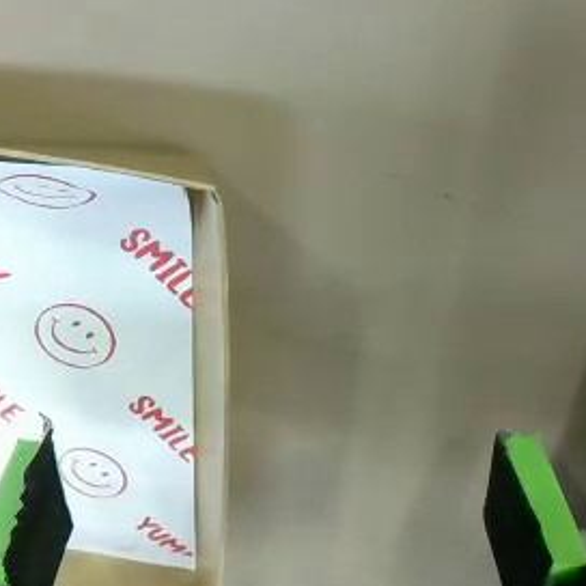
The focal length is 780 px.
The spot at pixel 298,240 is 0 mm above the table.
